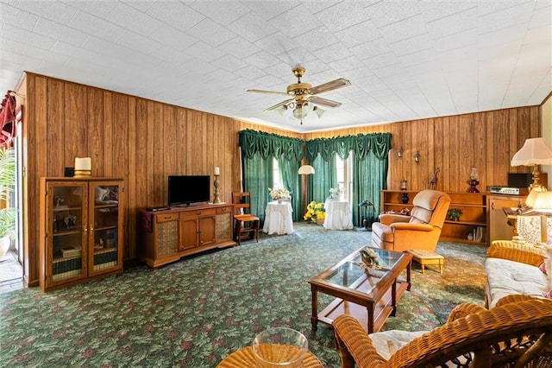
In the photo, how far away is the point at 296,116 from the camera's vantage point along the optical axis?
2.94 m

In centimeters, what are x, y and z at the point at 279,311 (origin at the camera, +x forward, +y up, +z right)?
(258, -125, 3)

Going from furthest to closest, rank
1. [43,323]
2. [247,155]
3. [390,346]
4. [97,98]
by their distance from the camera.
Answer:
[247,155] > [97,98] > [43,323] > [390,346]

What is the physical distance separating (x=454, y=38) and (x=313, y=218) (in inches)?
211

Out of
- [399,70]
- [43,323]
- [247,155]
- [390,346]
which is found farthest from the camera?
[247,155]

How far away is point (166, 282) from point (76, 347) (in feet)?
4.19

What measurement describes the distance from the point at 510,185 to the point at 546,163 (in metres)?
2.15

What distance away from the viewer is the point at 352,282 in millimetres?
2443

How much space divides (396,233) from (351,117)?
287cm

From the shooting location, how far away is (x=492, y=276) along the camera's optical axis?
2.22 m

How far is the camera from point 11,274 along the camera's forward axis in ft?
11.8

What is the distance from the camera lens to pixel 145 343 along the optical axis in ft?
6.91

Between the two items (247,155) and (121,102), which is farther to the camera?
(247,155)

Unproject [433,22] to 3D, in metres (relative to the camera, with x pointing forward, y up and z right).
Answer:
(2.21, 1.36, 1.32)

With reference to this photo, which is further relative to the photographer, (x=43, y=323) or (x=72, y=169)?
(x=72, y=169)

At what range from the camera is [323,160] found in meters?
7.43

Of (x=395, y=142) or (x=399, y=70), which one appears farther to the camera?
(x=395, y=142)

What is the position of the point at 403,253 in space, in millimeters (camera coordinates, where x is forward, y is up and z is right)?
(3088, -815, 1494)

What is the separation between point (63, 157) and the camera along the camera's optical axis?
137 inches

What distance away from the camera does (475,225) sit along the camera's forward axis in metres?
5.31

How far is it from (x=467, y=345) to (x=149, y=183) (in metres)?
4.54

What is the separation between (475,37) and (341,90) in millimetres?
1743

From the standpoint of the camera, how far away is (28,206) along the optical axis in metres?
3.19
